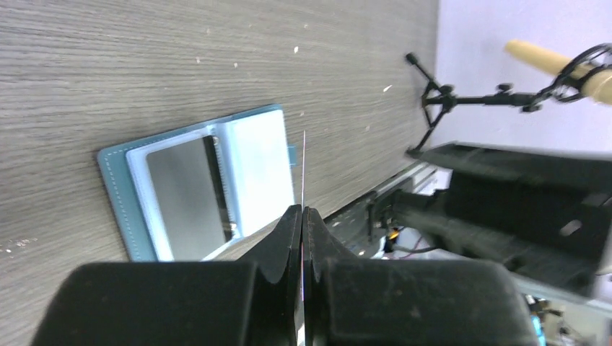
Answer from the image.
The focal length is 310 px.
(1) Camera distance of the point at x=458, y=43, in cm? Leave out the unit.
Solution: 70.0
(2) I'm wondering how far the point at x=245, y=73 is from the point at x=305, y=17. [cm] Leave out the unit.
Solution: 10.3
(3) Quick one: depth of the point at x=17, y=283, in cm? Leave out the unit.
Solution: 15.2
(4) What's the distance to the point at x=245, y=73 from the camera position, in cm? Leave out the unit.
Solution: 25.3
(5) Determine whether the point at x=305, y=17 is positioned farther from the camera than the point at x=348, y=145. (yes/no)
Solution: no
(6) Tell me the distance from the viewpoint to the point at x=477, y=193. [cm] Leave out the unit.
Solution: 22.9
